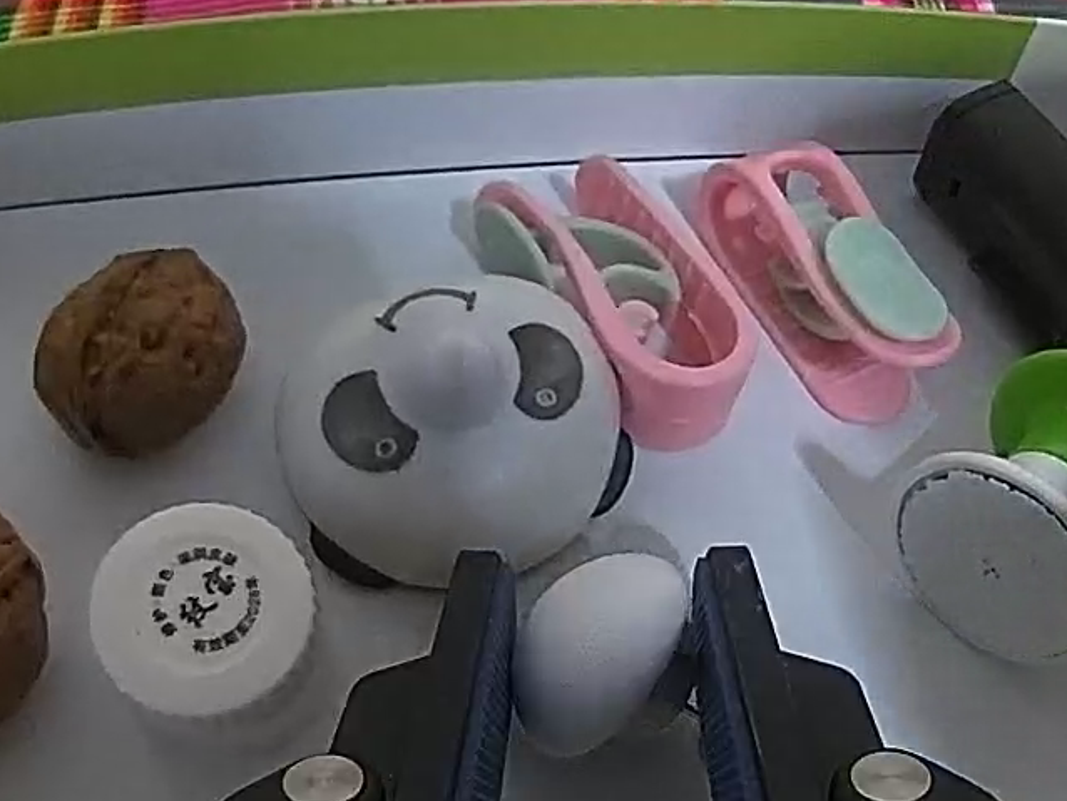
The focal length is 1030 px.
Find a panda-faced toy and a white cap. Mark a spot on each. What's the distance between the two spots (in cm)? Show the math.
Panda-faced toy: at (442, 430), depth ≈ 12.3 cm
White cap: at (201, 611), depth ≈ 10.3 cm
Offset across the image ≈ 3.1 cm
Depth offset = 12.3 − 10.3 = 2.0 cm
Straight-line distance = √(offset across the image² + depth offset²) = √(3.1² + 2.0²) = 3.7 cm
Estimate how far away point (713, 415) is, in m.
0.143
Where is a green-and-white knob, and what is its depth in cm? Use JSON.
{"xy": [1034, 510], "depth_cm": 11.4}
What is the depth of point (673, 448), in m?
0.148
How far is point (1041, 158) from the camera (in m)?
0.162
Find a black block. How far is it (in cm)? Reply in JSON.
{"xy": [1062, 226], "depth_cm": 15.6}
